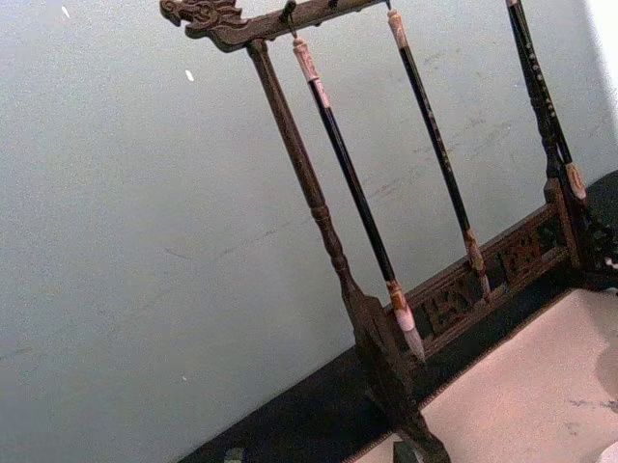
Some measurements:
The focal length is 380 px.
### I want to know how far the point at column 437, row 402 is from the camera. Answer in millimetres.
Estimated at 348 mm.

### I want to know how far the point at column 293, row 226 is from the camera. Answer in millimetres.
Estimated at 422 mm.

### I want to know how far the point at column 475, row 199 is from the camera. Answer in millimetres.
Estimated at 499 mm.

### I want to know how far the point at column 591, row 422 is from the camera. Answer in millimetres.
Estimated at 294 mm.

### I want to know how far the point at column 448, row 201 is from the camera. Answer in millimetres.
Estimated at 486 mm.

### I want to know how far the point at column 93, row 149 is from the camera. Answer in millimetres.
Estimated at 346 mm.

